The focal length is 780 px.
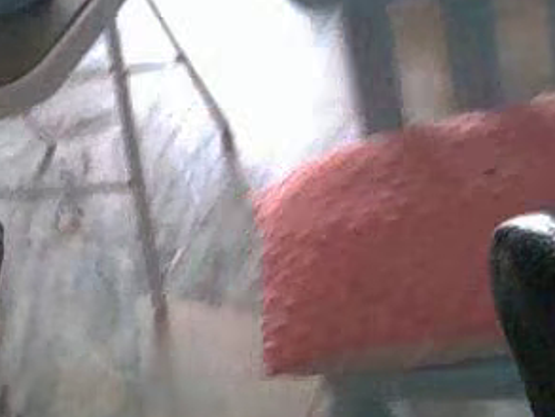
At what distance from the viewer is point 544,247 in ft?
0.312

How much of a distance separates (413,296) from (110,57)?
24.54 inches

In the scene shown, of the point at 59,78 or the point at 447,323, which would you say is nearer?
the point at 447,323

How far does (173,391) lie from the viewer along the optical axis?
3.337ft

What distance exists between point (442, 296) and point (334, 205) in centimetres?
12.2

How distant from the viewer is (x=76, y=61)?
3.223 feet

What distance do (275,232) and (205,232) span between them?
57.6 cm

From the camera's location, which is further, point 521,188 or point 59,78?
point 59,78

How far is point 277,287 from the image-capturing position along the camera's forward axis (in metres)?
0.612

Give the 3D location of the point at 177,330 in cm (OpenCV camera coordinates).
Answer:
(-14.4, 17.3, 109.0)

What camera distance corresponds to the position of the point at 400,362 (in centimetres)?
57.5

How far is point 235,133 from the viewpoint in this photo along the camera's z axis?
1.383 meters

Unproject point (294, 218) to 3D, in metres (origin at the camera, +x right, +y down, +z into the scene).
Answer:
(0.013, 0.008, 0.655)

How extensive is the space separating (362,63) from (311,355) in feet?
0.956

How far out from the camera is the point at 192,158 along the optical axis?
4.487 feet

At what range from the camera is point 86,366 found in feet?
3.574

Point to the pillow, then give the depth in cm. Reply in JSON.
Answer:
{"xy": [400, 241], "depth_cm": 60.2}
